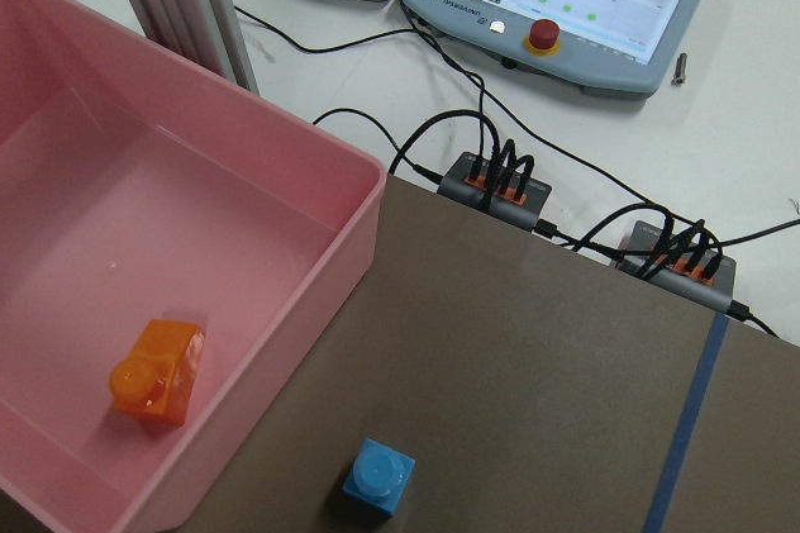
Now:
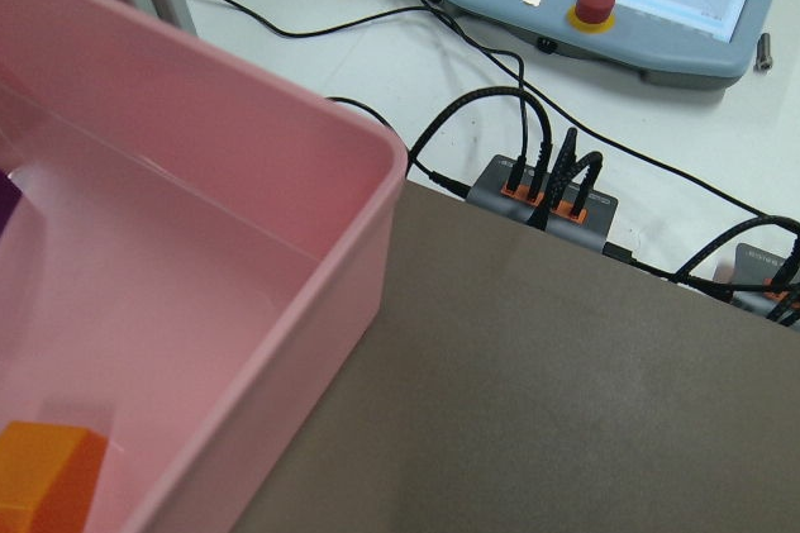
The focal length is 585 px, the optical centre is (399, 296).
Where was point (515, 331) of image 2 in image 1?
[459, 276]
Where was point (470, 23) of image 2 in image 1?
[450, 42]
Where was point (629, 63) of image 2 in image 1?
[570, 81]
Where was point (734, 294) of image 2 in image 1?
[625, 256]
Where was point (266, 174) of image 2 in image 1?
[303, 175]
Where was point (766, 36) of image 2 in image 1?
[683, 55]
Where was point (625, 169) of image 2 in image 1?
[561, 163]
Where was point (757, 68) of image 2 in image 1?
[673, 83]
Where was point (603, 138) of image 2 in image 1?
[544, 141]
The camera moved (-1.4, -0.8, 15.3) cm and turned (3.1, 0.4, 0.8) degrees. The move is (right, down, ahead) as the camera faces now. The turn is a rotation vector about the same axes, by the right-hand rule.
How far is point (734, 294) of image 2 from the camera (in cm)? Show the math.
In image 1: (625, 256)
Lens distortion: small
With the camera's turn undone = (625, 256) rotated by (-3.1, -0.4, -0.8) degrees = (619, 285)
Shift in x = 619 - 734 = -115 px
Pixels from centre = 619 - 399 = 220 px
Depth = (focal length × move right - pixels from centre × move ahead) / shift = (585 × (-1.4) - 220 × 15.3) / (-115) = (-819 - 3366) / (-115) = -4185 / (-115) = 36.4 cm
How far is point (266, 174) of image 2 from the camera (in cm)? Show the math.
In image 1: (303, 175)
Lens distortion: small
With the camera's turn undone = (303, 175) rotated by (-3.1, -0.4, -0.8) degrees = (298, 209)
Shift in y = 209 - 174 = 35 px
Pixels from centre = 209 - 296 = -87 px
Depth = (focal length × move down - pixels from centre × move ahead) / shift = (585 × (-0.8) - (-87) × 15.3) / 35 = (-468 - (-1331.1)) / 35 = 863.1 / 35 = 24.7 cm
